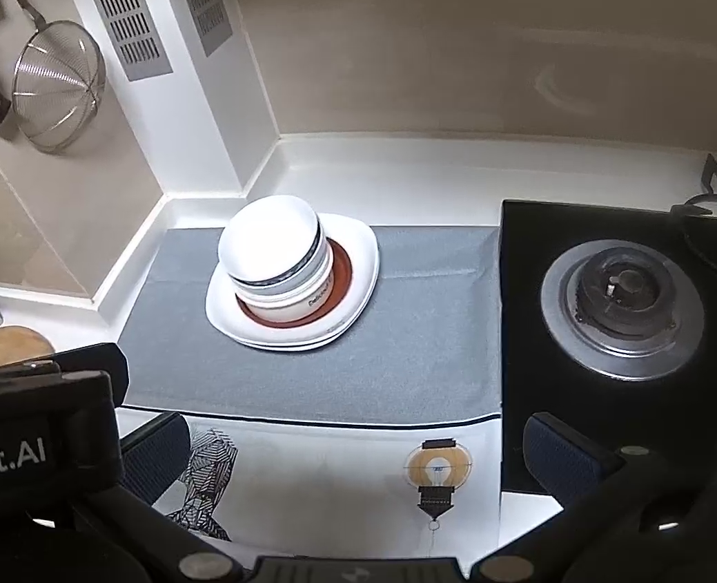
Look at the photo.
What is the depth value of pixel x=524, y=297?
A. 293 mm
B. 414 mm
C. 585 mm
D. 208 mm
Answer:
C
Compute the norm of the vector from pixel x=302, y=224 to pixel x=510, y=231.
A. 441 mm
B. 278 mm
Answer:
B
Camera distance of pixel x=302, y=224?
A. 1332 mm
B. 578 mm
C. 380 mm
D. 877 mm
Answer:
B
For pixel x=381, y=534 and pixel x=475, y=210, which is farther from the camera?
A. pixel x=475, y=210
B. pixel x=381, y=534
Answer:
A
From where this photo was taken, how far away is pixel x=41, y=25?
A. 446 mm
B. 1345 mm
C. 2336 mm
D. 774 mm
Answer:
A
